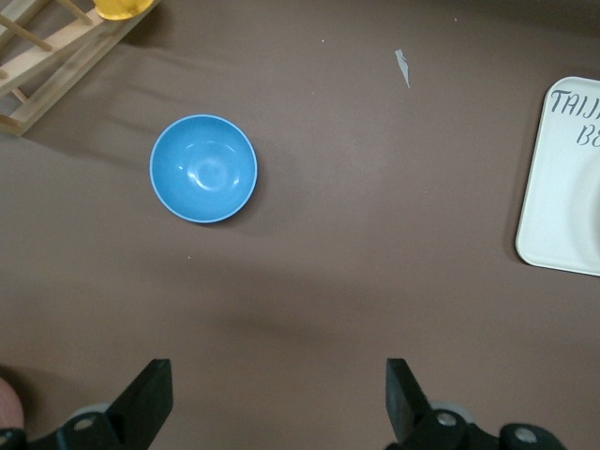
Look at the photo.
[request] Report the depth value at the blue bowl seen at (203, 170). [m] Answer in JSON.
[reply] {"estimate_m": 0.497}
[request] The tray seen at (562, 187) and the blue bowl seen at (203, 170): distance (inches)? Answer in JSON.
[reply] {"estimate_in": 19.9}
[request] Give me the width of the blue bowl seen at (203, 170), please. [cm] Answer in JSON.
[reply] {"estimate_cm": 13.7}
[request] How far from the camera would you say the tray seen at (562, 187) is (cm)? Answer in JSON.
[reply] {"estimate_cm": 51.2}
